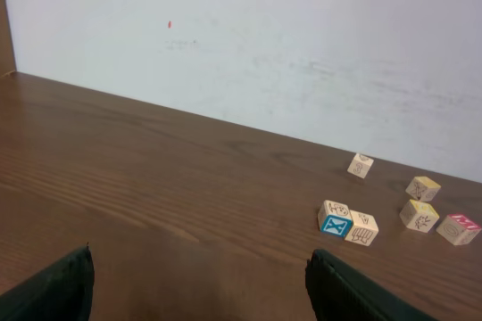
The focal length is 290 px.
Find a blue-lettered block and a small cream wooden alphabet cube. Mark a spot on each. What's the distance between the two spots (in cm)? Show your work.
Blue-lettered block: at (335, 218), depth ≈ 35.6 cm
Small cream wooden alphabet cube: at (422, 188), depth ≈ 46.8 cm
Gap across the image ≈ 19.8 cm
Depth gap = 46.8 - 35.6 = 11.2 cm
Straight-line distance = √(gap across the image² + depth gap²) = √(19.8² + 11.2²) = 22.7 cm
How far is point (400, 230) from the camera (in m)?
0.40
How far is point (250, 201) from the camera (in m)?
0.40
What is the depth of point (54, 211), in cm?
32.6
